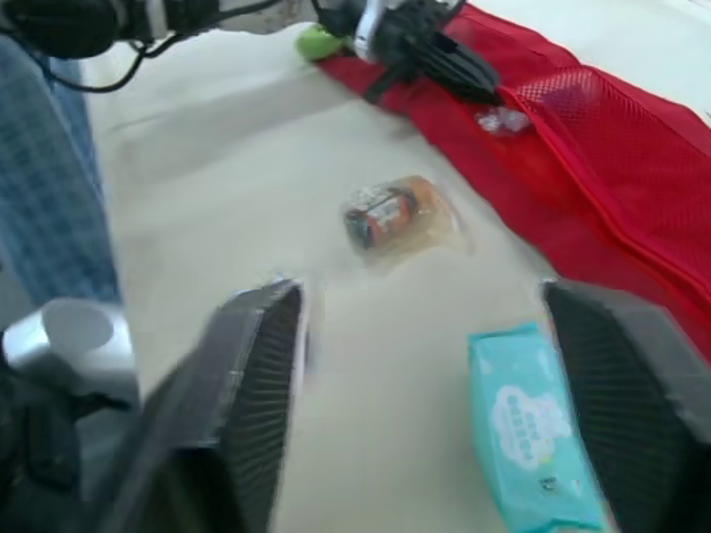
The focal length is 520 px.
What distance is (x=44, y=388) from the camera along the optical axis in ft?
1.417

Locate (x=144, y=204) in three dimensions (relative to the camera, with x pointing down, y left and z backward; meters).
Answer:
(-0.047, 0.161, -0.396)

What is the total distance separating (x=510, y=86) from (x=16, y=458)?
45.1 centimetres

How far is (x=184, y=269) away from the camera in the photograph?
0.349 meters

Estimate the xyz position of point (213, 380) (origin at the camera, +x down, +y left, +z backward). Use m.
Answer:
(0.015, 0.018, -0.066)

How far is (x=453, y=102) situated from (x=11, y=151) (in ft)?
2.203

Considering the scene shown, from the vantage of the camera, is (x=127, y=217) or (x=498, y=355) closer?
(x=498, y=355)

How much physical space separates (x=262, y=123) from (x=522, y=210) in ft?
0.772

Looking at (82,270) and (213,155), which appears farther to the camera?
(82,270)

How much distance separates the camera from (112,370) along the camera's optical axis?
0.474m

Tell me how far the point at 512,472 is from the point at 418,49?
0.996 ft

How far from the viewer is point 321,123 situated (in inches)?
17.25

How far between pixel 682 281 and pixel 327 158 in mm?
259

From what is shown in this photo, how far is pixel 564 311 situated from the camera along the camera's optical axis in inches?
3.71

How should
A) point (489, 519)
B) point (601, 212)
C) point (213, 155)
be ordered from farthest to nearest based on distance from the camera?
1. point (213, 155)
2. point (601, 212)
3. point (489, 519)

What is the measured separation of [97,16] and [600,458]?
1.321 feet

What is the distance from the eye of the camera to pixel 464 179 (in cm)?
37.4

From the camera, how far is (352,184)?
384 mm

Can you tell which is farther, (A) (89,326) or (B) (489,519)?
(A) (89,326)

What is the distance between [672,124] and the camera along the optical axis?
366 millimetres

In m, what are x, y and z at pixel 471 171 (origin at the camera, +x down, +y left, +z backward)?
(-0.070, -0.085, -0.374)

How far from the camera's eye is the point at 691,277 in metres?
0.281

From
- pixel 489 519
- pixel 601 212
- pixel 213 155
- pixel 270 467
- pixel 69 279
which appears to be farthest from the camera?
pixel 69 279
